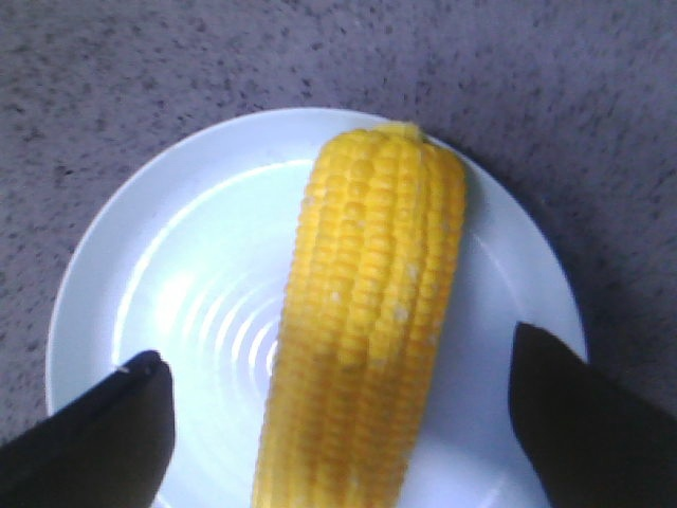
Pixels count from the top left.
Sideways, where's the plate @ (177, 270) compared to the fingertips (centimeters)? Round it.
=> Left: 6 cm.
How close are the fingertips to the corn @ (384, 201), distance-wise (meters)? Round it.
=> Approximately 0.05 m.
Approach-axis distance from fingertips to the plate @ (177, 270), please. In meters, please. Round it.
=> Approximately 0.08 m.
